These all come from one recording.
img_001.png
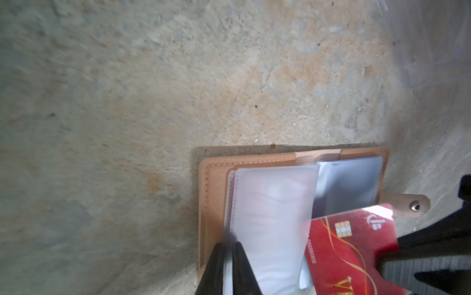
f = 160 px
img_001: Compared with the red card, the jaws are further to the left in the image.
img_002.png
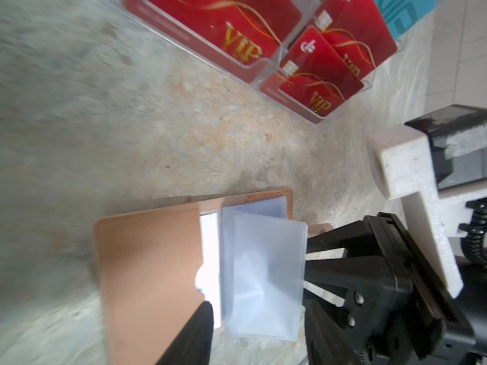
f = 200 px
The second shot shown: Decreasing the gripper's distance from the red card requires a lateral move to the right.
